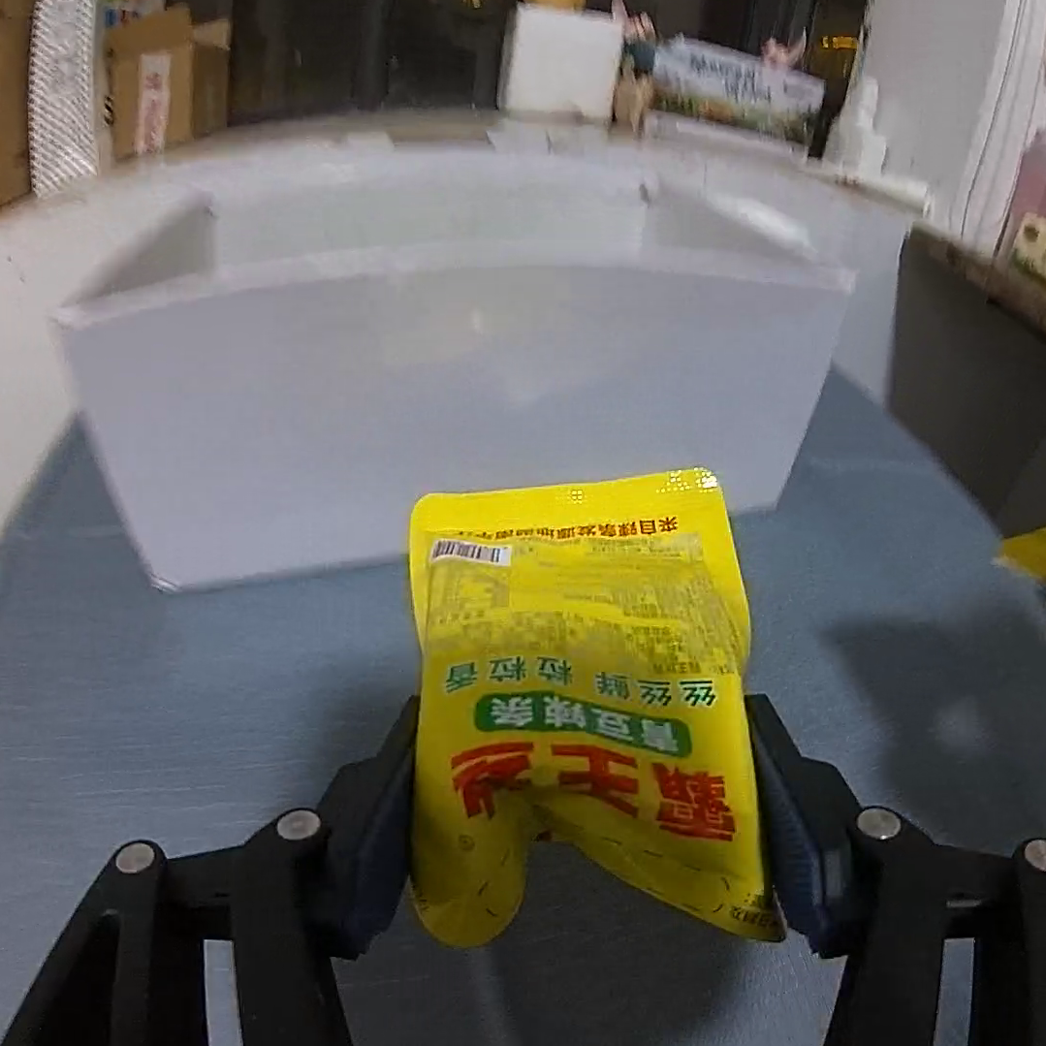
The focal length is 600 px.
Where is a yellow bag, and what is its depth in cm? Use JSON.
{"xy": [582, 618], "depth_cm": 12.0}
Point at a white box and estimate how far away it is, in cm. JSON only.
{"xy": [560, 57], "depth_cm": 64.1}
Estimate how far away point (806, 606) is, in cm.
23.8
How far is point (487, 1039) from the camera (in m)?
0.112
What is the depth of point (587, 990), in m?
0.126
